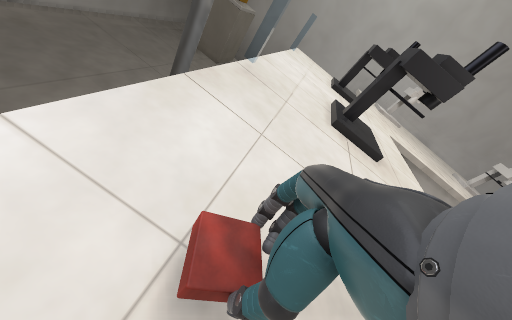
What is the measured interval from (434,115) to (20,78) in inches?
168.41

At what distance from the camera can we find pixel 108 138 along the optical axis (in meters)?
0.239

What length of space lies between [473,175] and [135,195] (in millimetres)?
4536

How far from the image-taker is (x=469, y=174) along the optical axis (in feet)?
9.970

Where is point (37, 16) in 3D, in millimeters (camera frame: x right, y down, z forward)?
(-1636, -1074, 1443)

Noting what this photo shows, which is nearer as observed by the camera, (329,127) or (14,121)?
(14,121)

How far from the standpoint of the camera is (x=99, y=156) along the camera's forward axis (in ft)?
0.721

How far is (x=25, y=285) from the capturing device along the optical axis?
0.136m

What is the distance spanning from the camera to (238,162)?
0.343 meters

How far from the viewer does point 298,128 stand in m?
0.596

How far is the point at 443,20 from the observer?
2303mm

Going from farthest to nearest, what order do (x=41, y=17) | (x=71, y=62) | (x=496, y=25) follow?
(x=496, y=25) → (x=41, y=17) → (x=71, y=62)

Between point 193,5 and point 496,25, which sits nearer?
point 193,5

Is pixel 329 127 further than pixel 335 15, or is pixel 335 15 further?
pixel 335 15

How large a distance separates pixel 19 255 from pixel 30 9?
7.667 feet

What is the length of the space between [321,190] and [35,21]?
2330mm

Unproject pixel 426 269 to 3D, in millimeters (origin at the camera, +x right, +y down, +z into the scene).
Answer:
(37, 24, 42)

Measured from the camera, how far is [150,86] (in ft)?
1.128

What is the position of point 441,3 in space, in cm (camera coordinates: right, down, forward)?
(215.7, -182.0, 224.1)

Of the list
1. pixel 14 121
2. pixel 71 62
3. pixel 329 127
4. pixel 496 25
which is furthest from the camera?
pixel 496 25

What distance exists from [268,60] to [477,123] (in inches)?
137.83

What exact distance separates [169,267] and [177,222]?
46 millimetres

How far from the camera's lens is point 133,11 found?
7.257 ft
